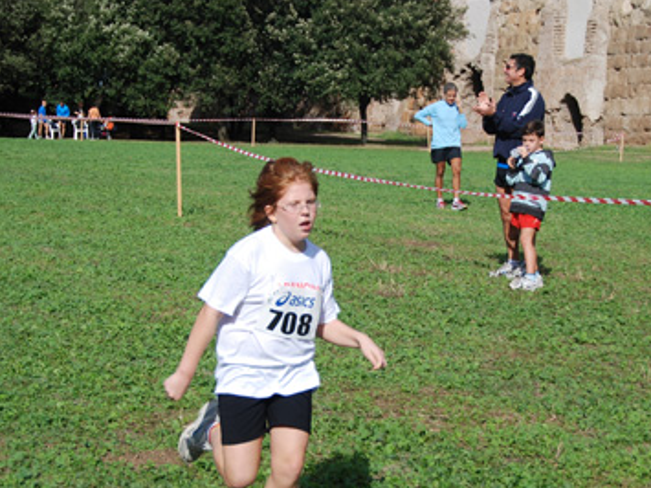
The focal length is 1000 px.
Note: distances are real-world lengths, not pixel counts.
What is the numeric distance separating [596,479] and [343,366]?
7.78ft

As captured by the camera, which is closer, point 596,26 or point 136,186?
point 136,186

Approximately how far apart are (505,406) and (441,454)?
0.99 m

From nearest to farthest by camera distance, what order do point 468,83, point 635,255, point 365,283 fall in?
point 365,283
point 635,255
point 468,83

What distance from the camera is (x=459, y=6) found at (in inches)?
1791

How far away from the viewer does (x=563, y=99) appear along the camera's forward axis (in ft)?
133

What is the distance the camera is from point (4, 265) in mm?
10156

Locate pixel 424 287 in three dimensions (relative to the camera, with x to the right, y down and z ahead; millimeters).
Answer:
(978, 425, 9799)

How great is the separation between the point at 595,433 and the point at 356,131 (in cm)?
4630

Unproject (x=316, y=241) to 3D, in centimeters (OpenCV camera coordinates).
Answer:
(-11, -3, 1264)

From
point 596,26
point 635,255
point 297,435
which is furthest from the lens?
point 596,26

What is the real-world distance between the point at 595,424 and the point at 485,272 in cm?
481

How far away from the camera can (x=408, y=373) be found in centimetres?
691

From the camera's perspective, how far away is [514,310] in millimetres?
8921

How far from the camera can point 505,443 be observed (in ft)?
18.4

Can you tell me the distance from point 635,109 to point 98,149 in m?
19.5

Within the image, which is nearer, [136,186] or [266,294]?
[266,294]

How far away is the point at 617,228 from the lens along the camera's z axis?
14560 mm

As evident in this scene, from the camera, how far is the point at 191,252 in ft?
36.8

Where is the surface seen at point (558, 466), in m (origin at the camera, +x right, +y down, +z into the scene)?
(1.25, 1.20, 5.28)

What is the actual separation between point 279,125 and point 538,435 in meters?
42.2

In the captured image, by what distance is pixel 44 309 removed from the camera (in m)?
8.35

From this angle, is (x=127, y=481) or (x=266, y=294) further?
(x=127, y=481)
